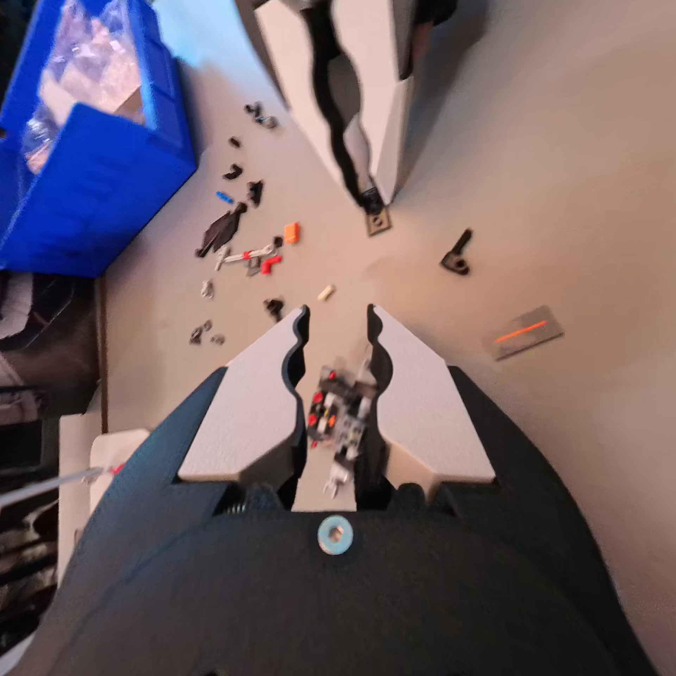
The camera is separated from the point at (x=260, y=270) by 24.8 cm.
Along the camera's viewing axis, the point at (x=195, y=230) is 30.3 cm out.
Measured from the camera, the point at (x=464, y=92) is 16.8 cm away.
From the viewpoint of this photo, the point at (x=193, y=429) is 7.2 cm away.
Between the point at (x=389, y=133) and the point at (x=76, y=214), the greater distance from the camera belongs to the point at (x=76, y=214).
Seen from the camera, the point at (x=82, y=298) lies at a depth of 41.7 cm.
